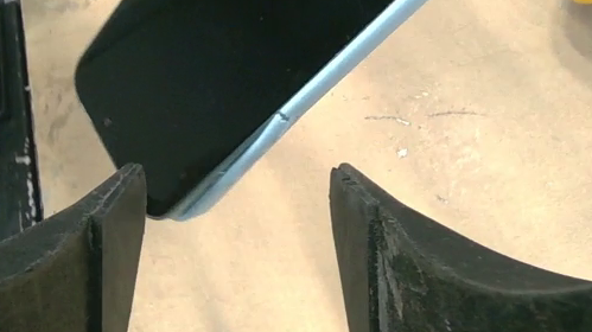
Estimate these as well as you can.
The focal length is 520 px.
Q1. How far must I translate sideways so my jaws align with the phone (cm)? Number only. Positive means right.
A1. -0.3

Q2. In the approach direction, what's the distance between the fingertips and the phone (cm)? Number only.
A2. 3.2

